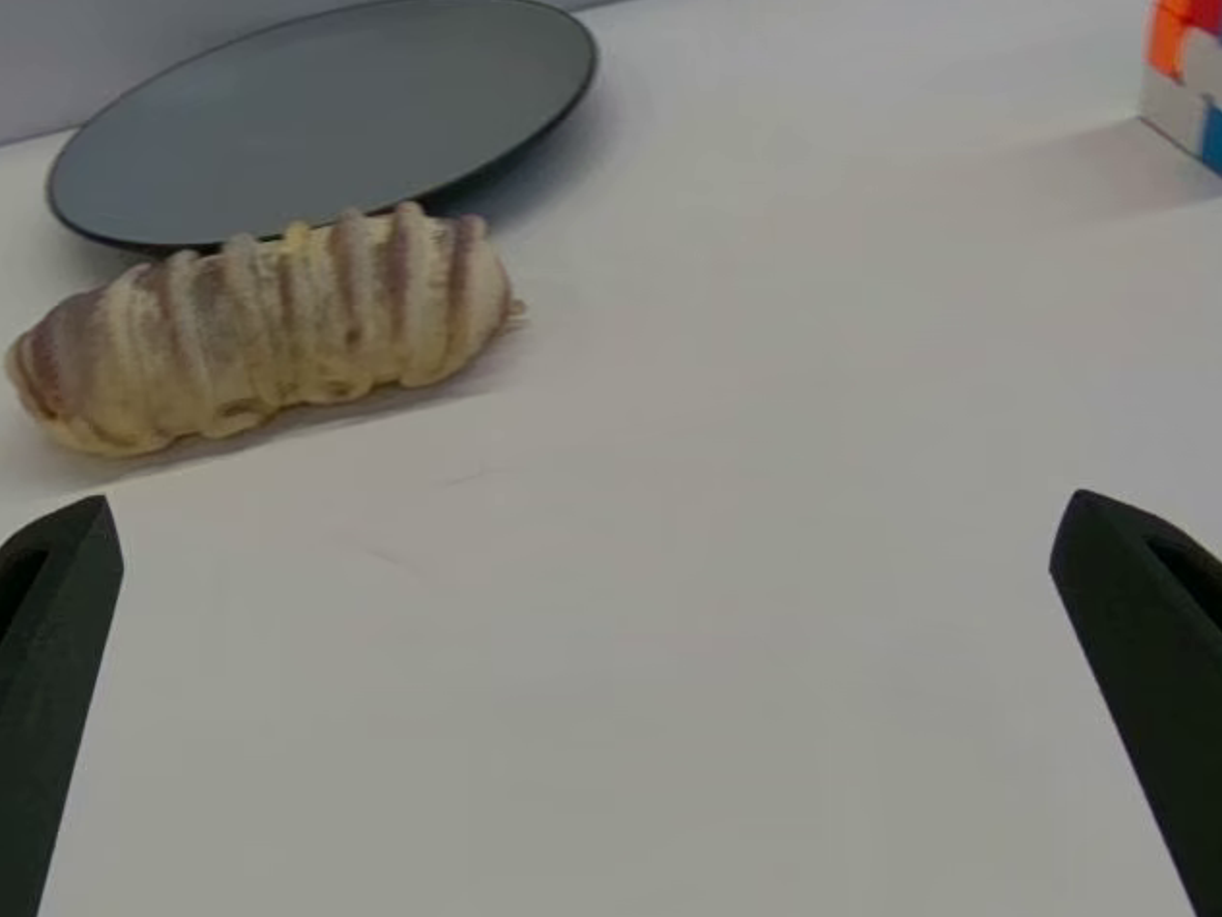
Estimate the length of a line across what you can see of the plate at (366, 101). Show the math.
Real span ≈ 21.9 cm
Edge pixels: (49, 185), (593, 52)
Span in pixels = √((593 − 49)² + (185 − 52)²) = 560 px
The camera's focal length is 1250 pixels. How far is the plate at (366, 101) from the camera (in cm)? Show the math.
Depth = focal length × real span / span in pixels = 1250 × 21.9 / 560 = 48.9 cm
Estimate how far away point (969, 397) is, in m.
0.33
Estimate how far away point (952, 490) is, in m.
0.30
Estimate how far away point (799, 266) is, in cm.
38.7
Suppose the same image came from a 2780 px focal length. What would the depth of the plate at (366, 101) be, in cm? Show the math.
Depth = focal length × real span / span in pixels = 2780 × 21.9 / 560 = 108.7 cm
